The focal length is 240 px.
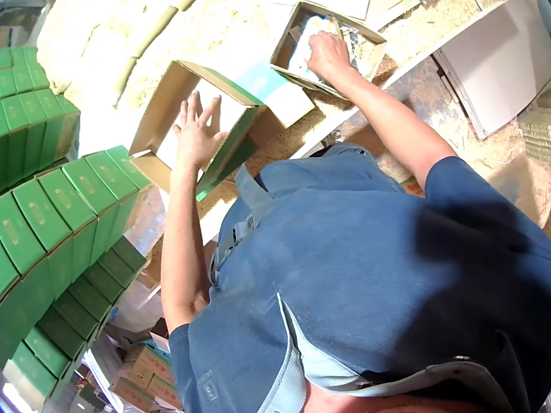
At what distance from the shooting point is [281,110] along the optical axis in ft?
1.848

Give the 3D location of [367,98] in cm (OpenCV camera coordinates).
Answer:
(15.6, -18.7, 36.7)

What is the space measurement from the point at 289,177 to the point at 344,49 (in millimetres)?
319

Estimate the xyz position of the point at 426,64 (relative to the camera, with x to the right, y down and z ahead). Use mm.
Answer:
(818, -790, 974)

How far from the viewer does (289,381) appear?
4.85 inches

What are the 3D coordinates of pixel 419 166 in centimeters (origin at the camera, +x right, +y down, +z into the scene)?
(22.0, -6.0, 32.2)

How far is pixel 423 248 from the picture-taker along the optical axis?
142mm

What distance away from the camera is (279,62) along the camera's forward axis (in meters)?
0.497

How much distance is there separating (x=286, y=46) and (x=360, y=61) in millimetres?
181

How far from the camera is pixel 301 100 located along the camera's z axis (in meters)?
0.539

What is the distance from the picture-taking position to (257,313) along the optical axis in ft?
0.619

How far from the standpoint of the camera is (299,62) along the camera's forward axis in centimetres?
49.2

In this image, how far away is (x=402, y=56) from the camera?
0.485m

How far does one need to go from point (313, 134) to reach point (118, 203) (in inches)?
22.64

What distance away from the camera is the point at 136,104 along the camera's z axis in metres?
0.599
